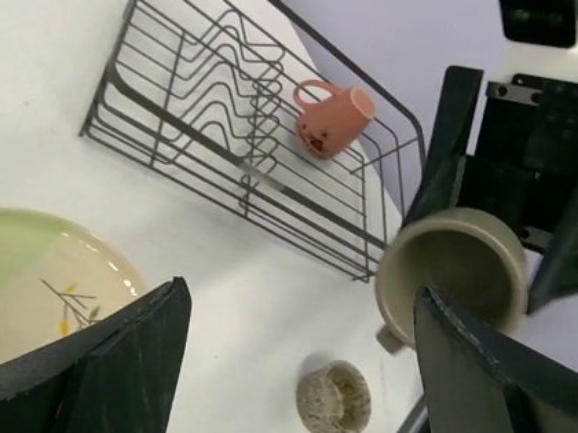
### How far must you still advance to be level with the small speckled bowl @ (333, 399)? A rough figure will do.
Still 14 centimeters.

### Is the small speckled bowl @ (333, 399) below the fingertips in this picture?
Yes.

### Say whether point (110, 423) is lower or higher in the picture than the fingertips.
Point (110, 423) is lower in the picture.

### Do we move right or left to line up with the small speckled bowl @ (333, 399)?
Right.

